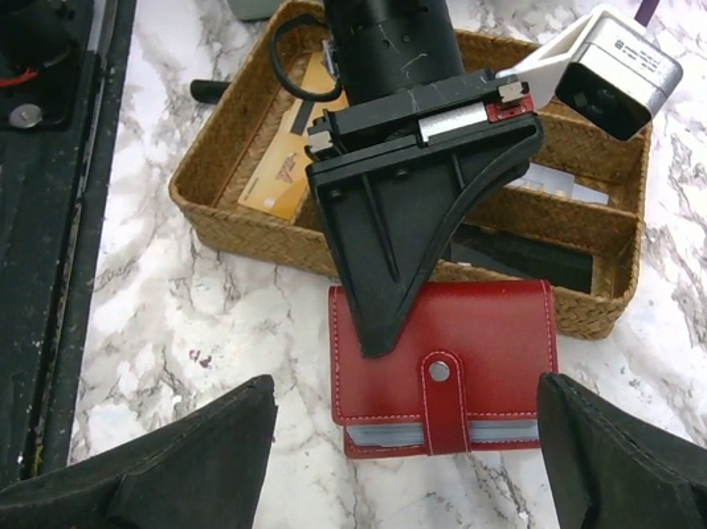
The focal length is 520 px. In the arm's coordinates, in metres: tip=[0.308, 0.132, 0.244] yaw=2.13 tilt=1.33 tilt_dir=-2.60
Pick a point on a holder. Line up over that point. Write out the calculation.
Holder: pixel (444, 364)
Where the gripper would land: (400, 498)
Error right in the picture ≈ 0.018 m
Error up in the picture ≈ 0.037 m
Picture right, in the arm's axes = (cos(yaw), sin(yaw)) = (cos(2.13), sin(2.13)) = (-0.531, 0.848)
Picture up, in the arm's axes = (-sin(yaw), cos(yaw)) = (-0.848, -0.531)
Move = error right × picture right + error up × picture up = 0.018 × (-0.531, 0.848) + 0.037 × (-0.848, -0.531) = (-0.041, -0.004) m
New position = tip + move = (0.308, 0.132) + (-0.041, -0.004) = (0.267, 0.128) m
Length of the move = √((-0.041)² + (-0.004)²) = 0.041 m
Lined up to begin with (within 0.02 m)? 0.041 ≥ 0.02, so no
